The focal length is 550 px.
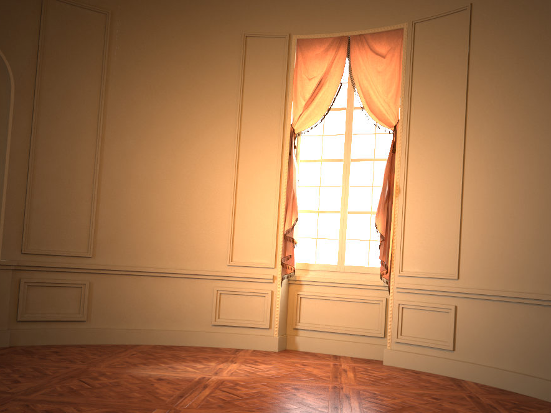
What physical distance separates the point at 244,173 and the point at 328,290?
5.60 ft

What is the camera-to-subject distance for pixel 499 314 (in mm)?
4954

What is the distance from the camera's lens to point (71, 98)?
20.8ft

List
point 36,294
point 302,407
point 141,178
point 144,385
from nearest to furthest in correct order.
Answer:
point 302,407, point 144,385, point 36,294, point 141,178

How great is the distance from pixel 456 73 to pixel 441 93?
25cm

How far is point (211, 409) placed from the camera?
12.0 feet

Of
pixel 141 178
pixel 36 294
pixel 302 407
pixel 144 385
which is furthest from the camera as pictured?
pixel 141 178

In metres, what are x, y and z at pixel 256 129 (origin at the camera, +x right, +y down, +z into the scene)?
(-0.22, -0.92, 6.72)

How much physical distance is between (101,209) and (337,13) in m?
3.55

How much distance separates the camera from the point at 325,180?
6.65 meters

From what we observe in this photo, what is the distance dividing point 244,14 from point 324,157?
198 cm

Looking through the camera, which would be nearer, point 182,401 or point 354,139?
point 182,401

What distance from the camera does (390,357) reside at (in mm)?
5738

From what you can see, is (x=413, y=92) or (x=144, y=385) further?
(x=413, y=92)

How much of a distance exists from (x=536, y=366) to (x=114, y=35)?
565 cm

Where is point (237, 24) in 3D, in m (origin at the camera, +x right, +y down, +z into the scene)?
(-0.45, -2.19, 6.88)

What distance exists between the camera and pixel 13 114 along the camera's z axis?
601cm

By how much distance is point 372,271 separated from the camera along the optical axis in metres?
6.25

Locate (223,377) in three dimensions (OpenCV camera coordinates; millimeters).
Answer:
(-448, 1483, 4725)

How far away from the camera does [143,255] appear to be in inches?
255

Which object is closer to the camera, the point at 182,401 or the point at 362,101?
the point at 182,401

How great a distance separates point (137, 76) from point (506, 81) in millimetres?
4064

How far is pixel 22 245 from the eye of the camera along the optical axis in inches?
235
